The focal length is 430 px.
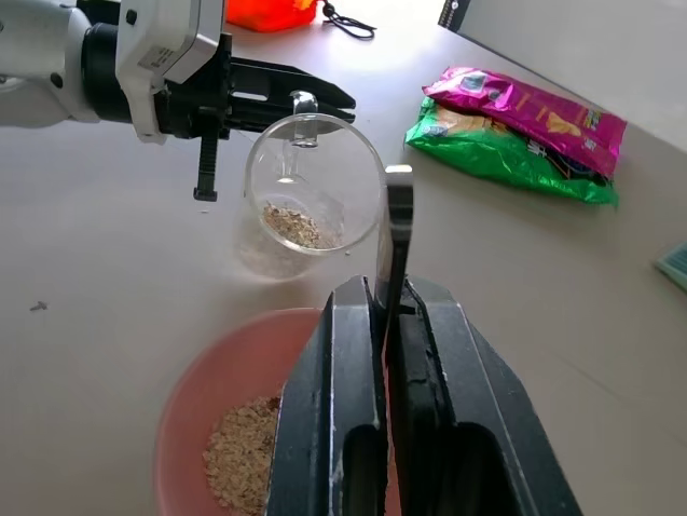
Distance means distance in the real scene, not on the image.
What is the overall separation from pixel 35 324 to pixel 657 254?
0.502m

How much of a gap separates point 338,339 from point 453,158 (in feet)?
1.230

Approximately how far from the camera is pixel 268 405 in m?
0.237

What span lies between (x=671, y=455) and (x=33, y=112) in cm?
42.1

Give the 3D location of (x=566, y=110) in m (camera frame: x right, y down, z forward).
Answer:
(0.234, -0.153, 0.445)

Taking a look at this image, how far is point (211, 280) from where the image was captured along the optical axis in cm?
29.3

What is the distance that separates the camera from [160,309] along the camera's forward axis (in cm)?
27.4

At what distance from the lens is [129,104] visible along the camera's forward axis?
20.9cm

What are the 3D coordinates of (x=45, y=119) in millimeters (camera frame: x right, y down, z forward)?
(-151, -71, 216)

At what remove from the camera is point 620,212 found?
427 millimetres

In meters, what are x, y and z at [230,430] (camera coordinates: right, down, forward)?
(-0.058, 0.090, 0.222)

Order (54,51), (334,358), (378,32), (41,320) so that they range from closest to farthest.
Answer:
1. (334,358)
2. (54,51)
3. (41,320)
4. (378,32)

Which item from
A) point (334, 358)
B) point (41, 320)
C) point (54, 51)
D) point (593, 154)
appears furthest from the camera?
point (593, 154)

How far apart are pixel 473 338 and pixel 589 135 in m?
0.442

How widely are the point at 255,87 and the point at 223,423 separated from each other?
0.181 metres

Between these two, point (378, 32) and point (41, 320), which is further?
point (378, 32)

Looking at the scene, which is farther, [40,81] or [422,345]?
[40,81]

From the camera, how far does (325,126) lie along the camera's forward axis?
0.819ft

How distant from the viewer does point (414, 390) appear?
6.2cm

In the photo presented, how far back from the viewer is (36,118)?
0.214 m

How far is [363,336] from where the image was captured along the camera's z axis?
2.70 inches

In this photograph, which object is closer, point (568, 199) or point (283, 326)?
point (283, 326)

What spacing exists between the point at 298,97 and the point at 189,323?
0.153 metres
